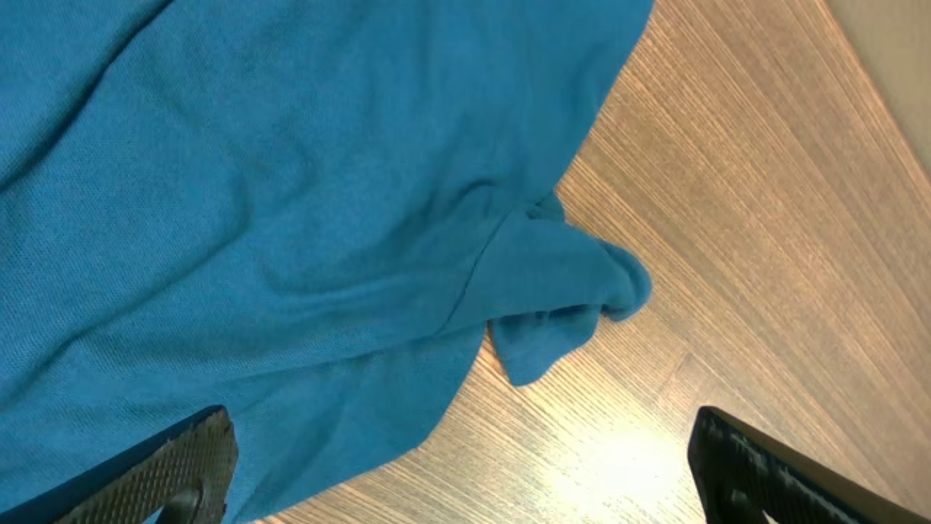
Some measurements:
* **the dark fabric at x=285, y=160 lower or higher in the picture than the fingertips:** Higher.
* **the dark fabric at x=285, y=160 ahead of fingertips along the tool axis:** 13 centimetres.
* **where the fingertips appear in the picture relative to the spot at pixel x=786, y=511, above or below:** Above.
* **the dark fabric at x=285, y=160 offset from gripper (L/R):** 8 centimetres to the left.
